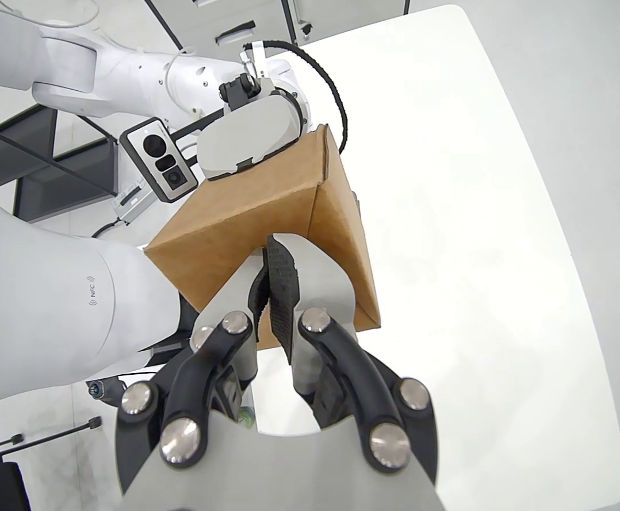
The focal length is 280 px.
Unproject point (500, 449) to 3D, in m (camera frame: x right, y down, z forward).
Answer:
(0.303, 0.309, 0.433)

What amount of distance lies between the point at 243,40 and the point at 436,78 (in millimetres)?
648

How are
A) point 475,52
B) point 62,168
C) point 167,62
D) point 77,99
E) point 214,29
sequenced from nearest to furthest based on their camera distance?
1. point 167,62
2. point 77,99
3. point 475,52
4. point 214,29
5. point 62,168

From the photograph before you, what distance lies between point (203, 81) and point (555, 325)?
24.40 inches

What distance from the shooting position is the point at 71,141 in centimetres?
150.9

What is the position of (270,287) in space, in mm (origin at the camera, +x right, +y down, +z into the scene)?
(-18, 14, 116)

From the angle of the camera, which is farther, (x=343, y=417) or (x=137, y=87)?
(x=137, y=87)

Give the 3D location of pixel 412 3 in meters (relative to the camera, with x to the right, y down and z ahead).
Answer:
(0.536, -1.317, 1.389)

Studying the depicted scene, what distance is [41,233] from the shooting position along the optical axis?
0.29 m

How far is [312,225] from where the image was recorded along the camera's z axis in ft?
0.35

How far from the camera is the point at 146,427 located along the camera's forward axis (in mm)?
61

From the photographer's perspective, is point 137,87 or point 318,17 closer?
point 137,87

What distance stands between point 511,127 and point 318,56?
1.394 ft

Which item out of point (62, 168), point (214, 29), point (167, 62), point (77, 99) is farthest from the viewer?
point (62, 168)

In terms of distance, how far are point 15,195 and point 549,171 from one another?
9.329 feet

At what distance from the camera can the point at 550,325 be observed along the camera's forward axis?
1.483 ft

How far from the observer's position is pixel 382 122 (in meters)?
0.56

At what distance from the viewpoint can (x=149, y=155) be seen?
0.21m

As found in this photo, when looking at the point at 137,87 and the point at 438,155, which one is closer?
the point at 137,87

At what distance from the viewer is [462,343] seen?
47.2cm

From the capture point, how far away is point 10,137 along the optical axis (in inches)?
42.94

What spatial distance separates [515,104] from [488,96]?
985 millimetres

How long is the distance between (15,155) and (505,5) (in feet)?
8.11
